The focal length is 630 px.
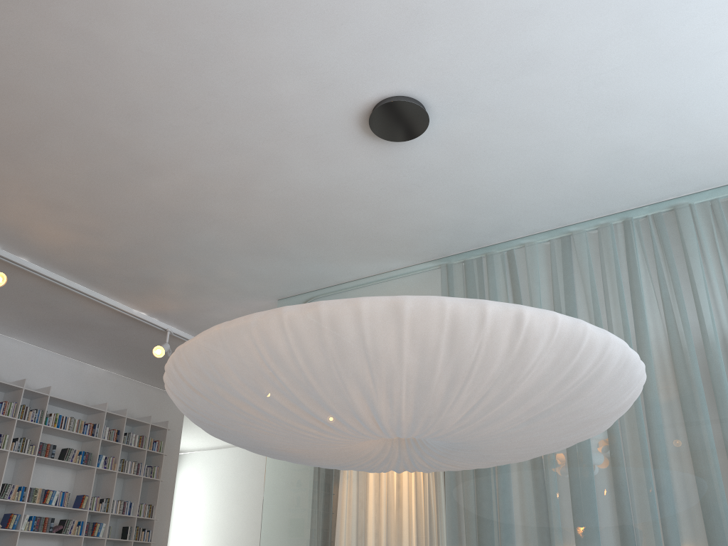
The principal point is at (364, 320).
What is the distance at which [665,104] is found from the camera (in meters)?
2.43

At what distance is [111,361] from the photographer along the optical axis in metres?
5.27

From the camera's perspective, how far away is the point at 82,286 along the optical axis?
3957mm

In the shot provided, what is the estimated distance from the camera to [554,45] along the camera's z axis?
2.17 m

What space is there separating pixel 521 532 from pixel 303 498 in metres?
1.23

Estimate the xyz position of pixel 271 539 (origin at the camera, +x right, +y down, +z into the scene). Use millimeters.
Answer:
(-513, 1216, 3479)

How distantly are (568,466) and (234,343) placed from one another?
1.90m

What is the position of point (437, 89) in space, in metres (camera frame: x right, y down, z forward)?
(0.28, -0.87, 2.37)

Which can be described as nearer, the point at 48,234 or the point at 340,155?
the point at 340,155

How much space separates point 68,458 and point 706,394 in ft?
14.2

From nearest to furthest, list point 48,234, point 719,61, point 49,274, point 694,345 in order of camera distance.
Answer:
point 719,61, point 694,345, point 48,234, point 49,274

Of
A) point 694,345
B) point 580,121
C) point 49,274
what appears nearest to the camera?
point 580,121

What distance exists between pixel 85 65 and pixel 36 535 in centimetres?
376

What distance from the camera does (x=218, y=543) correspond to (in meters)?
7.79

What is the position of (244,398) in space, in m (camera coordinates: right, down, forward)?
(-0.31, 0.20, 1.62)

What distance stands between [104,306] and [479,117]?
290 cm

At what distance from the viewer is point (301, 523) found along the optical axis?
3415mm

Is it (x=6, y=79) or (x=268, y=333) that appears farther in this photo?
(x=6, y=79)

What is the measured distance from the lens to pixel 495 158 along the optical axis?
274 centimetres

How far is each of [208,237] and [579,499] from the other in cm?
225

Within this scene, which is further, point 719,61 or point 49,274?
point 49,274

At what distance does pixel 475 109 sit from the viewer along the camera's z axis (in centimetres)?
247

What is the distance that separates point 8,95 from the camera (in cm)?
243
